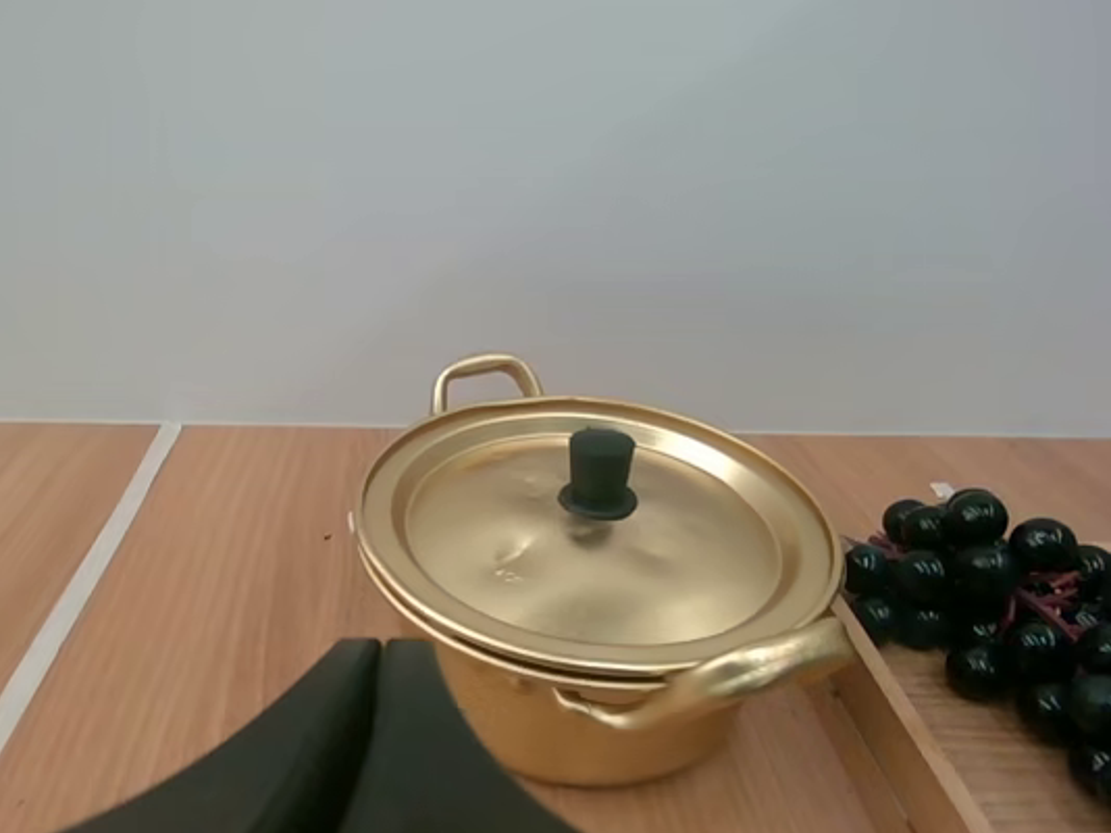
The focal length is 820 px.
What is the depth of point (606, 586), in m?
0.256
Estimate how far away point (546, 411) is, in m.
0.359
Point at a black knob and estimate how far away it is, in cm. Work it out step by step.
Location: (598, 494)
Endpoints: (598, 430), (598, 519)
Apparent size = 519 - 430 = 89 px
Actual size ≈ 3.1 cm
Depth = focal length × actual size / apparent size = 820 × 3.1 / 89 = 28.6 cm
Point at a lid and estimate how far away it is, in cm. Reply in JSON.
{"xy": [593, 536], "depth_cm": 27.4}
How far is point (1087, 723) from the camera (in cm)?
26.2
